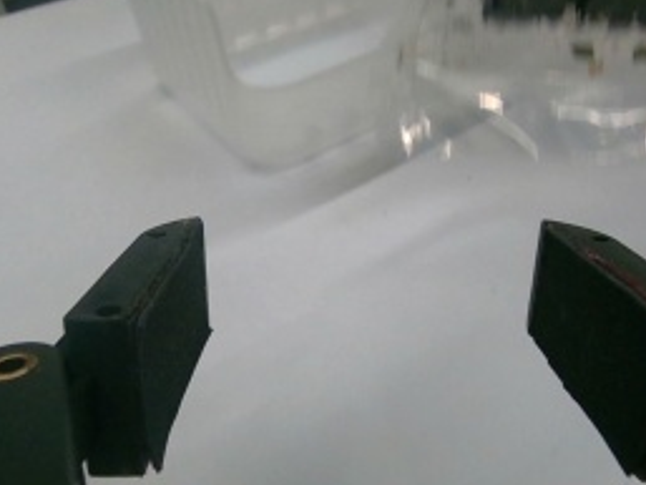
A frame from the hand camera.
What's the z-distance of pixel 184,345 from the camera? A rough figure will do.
Approximately 9 cm
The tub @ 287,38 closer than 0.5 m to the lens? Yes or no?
Yes
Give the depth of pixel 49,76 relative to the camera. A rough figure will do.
Approximately 34 cm
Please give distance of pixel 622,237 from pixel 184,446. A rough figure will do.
Approximately 20 cm
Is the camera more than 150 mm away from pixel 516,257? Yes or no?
Yes
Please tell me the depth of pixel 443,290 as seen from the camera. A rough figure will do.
Approximately 23 cm
